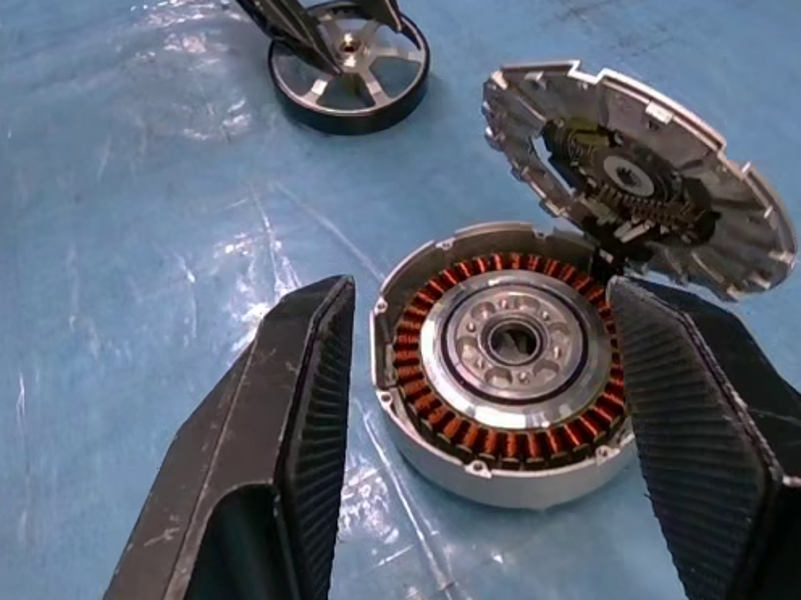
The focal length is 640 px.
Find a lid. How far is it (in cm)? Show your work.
Location: (616, 160)
Edges: (496, 71), (781, 281)
Span in pixels = √((781 − 496)² + (281 − 71)²) = 354 px
Actual span ≈ 8.7 cm
Depth = focal length × actual span ÷ span in pixels = 640 × 8.7 ÷ 354 = 15.7 cm
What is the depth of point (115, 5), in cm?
44.1
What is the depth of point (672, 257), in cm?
18.2
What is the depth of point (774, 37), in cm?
35.4
